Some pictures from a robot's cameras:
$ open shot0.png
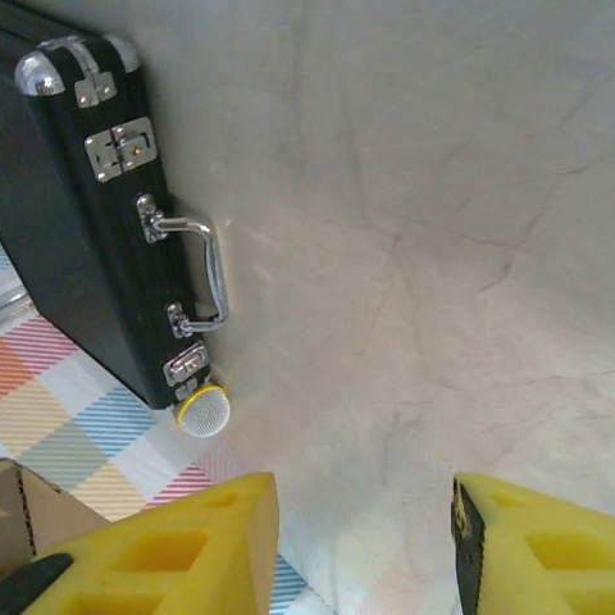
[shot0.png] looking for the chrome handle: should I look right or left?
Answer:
Left
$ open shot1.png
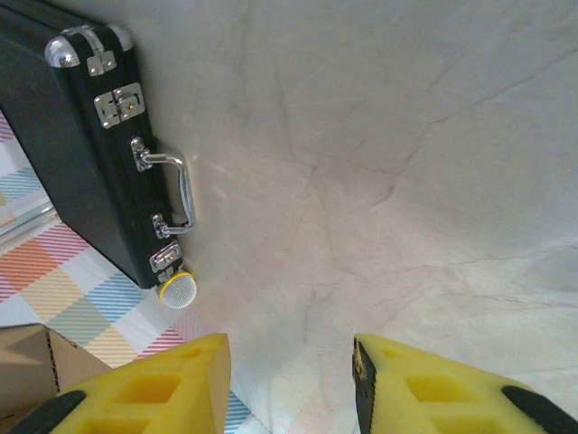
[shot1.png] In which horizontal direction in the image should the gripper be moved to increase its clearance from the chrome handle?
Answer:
Right
